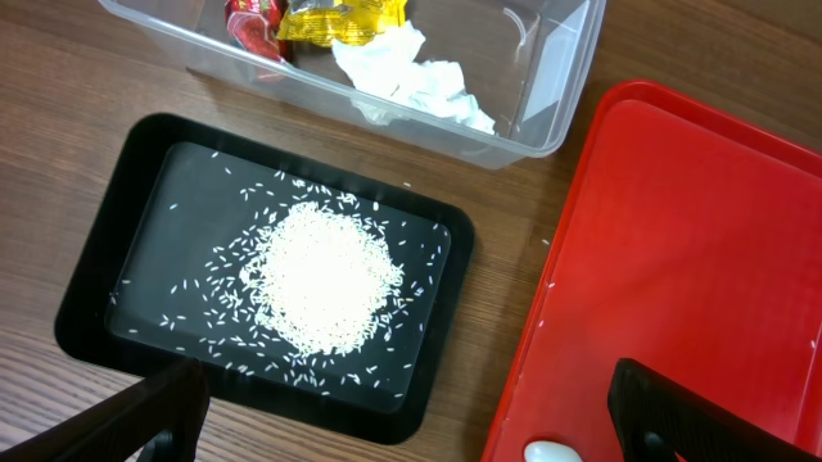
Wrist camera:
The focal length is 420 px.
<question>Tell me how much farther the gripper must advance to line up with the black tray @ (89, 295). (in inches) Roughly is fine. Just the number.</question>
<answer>7</answer>
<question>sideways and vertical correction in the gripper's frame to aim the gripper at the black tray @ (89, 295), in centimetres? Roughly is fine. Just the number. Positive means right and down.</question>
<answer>[-23, 10]</answer>
